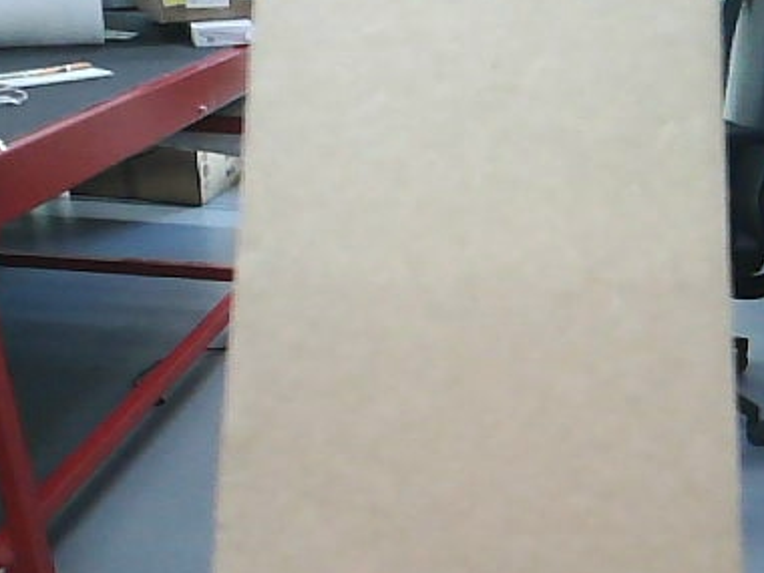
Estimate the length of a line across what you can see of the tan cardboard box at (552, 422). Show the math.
Actual size ≈ 4.3 cm
Endpoints: (224, 422), (734, 422)
Size in the image = 734 − 224 = 510 px
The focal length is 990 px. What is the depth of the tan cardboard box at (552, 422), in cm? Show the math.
Distance = focal length × actual size / size in the image = 990 × 4.3 / 510 = 8.3 cm
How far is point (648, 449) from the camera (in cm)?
8.2
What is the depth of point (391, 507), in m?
0.08
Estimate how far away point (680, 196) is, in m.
0.09
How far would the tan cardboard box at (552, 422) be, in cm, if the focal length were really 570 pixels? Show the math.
Distance = focal length × actual size / size in the image = 570 × 4.3 / 510 = 4.8 cm
